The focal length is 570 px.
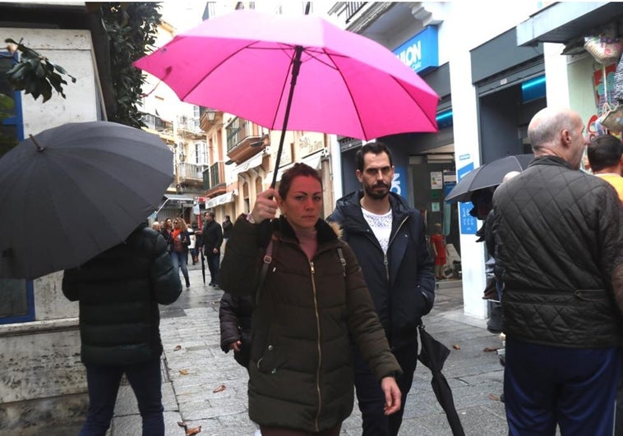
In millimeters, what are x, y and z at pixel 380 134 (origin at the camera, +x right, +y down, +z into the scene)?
(364, -440, 3006)

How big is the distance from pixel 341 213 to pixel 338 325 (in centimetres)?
105

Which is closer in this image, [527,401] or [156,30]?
[527,401]

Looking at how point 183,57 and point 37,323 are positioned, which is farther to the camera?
point 37,323

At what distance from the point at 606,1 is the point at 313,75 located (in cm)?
401

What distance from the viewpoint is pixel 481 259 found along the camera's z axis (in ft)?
27.9

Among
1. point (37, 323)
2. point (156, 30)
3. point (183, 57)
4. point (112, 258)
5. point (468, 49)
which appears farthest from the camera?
point (156, 30)

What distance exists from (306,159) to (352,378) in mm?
14752

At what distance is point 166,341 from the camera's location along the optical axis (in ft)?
27.5

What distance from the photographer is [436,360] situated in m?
3.17

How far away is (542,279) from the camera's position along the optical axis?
2.59 meters

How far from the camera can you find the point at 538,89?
8086 mm

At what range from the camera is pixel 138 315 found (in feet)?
10.9

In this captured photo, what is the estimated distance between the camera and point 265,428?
2473mm

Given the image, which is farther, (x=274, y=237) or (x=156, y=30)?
(x=156, y=30)

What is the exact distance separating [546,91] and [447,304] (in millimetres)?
4090

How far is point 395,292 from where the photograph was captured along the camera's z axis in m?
3.36

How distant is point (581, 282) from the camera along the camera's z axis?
252cm

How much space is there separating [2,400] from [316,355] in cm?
359

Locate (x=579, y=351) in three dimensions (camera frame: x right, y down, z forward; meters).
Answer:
(1.18, 0.59, 2.53)

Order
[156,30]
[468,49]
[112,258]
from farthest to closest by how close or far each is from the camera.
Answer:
[156,30] > [468,49] > [112,258]

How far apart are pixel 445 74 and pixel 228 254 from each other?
26.1 feet

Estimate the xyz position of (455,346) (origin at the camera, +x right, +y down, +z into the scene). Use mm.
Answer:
(1749, 1555, 6945)
